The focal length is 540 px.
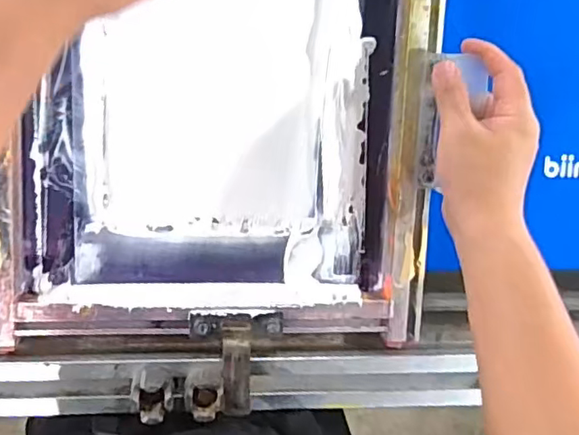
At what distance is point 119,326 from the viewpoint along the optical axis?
1.580ft

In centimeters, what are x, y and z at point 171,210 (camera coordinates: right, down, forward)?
(-11.0, -0.8, 48.8)

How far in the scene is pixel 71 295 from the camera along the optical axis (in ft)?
1.55

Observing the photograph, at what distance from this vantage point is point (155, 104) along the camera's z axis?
1.524 feet

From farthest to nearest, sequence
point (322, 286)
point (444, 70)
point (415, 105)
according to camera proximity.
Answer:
point (322, 286)
point (415, 105)
point (444, 70)

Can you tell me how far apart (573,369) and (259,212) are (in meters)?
0.26

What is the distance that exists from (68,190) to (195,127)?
12.8 centimetres

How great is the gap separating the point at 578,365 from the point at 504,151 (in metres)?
0.14

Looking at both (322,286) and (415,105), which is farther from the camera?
(322,286)

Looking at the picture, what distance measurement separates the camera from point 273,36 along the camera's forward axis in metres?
0.47

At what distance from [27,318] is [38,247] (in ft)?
0.20

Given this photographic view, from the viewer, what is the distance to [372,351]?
550mm

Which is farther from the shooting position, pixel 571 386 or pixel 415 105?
pixel 415 105

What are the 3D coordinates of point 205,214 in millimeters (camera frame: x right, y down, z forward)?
(-79, -4, 495)

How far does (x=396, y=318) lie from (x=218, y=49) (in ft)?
0.97

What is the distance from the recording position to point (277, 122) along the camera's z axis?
488mm

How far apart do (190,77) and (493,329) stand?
0.30 m

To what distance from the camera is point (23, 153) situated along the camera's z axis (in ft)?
1.44

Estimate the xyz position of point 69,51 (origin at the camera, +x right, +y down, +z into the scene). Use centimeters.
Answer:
(-19.1, -14.2, 42.7)

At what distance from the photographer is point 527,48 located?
0.52 meters

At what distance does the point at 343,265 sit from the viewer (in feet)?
1.76

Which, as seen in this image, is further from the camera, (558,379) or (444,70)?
(444,70)

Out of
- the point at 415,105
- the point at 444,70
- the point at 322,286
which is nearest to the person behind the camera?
the point at 444,70
